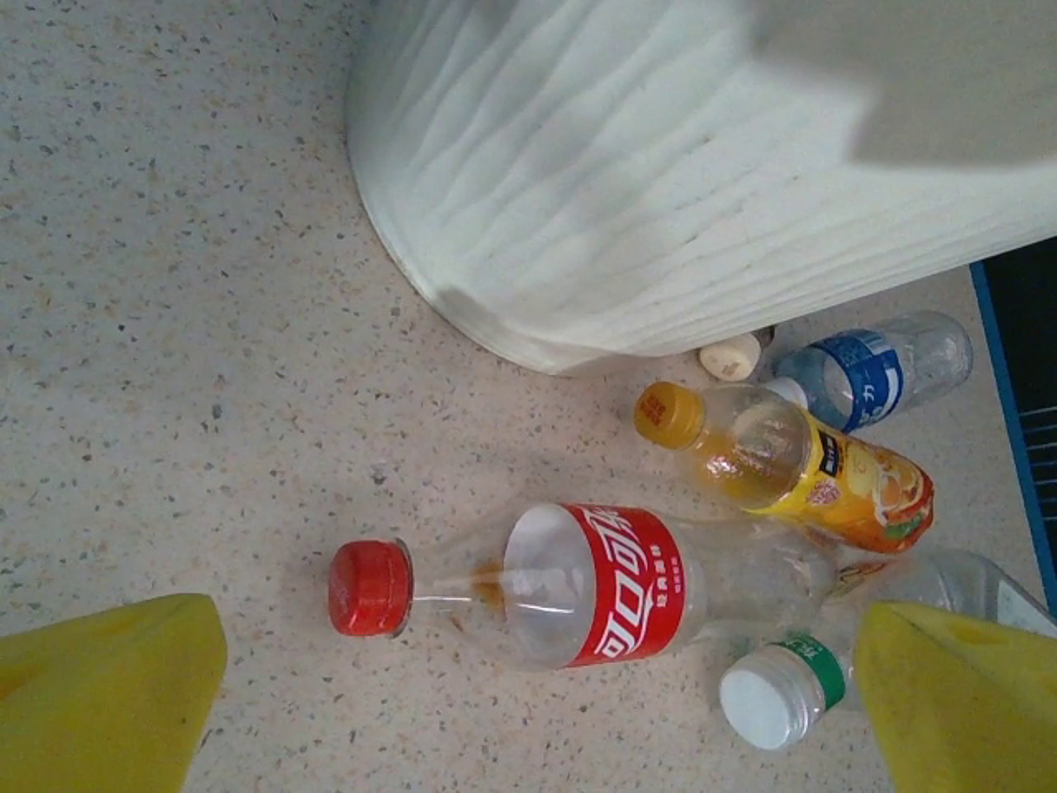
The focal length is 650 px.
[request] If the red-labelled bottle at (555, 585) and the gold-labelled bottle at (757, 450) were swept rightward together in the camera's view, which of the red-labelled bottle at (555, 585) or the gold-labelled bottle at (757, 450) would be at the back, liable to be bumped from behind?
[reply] The red-labelled bottle.
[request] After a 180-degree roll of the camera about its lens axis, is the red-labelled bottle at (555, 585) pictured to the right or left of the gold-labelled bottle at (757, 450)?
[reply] Right.
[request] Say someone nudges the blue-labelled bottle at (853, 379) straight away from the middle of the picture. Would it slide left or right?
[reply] Right.
